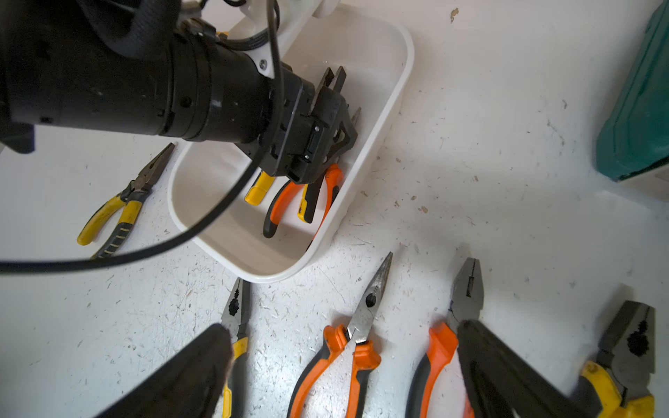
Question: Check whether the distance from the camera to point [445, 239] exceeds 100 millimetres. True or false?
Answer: True.

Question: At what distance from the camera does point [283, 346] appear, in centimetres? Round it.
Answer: 22 centimetres.

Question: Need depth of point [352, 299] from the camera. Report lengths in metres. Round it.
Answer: 0.22 metres.

